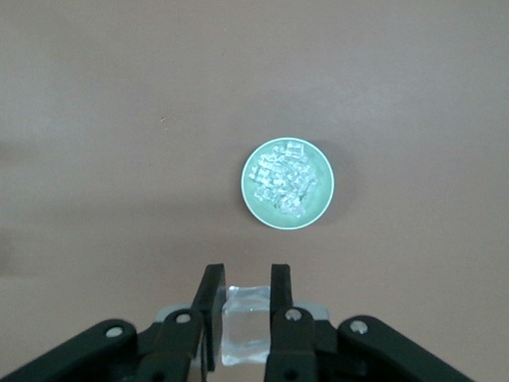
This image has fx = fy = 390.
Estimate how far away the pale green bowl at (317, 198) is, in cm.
58.3
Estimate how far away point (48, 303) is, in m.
0.64
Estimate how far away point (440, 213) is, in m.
0.60
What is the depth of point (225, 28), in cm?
61.6
